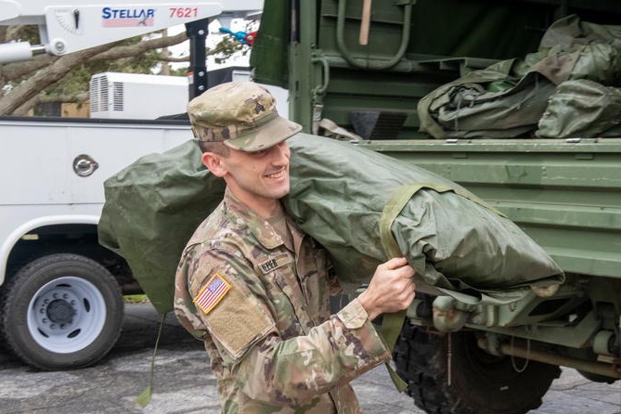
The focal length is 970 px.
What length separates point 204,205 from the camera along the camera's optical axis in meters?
2.62

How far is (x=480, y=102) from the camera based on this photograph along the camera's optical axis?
437cm

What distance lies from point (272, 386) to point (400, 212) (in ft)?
1.60

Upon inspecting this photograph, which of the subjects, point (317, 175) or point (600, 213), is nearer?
point (317, 175)

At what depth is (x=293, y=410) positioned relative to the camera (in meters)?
2.35

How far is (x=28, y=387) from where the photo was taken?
6.24 m

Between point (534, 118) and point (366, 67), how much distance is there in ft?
3.23

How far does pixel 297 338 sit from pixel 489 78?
2.77 meters

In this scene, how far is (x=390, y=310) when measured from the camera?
85.4 inches

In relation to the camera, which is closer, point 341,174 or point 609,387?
point 341,174

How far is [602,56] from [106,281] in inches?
156

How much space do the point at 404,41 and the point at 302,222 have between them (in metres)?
2.71

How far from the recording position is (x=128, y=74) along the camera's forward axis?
811 cm

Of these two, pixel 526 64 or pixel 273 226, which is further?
pixel 526 64

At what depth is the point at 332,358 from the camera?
6.91 ft

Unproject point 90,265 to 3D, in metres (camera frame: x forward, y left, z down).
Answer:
(6.80, 1.52, 0.40)

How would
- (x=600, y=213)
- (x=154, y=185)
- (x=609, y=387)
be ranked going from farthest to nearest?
(x=609, y=387) → (x=600, y=213) → (x=154, y=185)

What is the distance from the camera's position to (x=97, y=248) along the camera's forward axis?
7079 millimetres

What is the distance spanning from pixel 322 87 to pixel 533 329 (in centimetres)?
156

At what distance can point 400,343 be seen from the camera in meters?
4.73

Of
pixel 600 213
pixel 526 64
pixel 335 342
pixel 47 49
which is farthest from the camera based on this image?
pixel 47 49

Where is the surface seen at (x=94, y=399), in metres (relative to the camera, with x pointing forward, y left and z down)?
(5.92, 1.30, 1.16)

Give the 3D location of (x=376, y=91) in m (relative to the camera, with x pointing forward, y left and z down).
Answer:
(5.00, -0.34, -0.60)
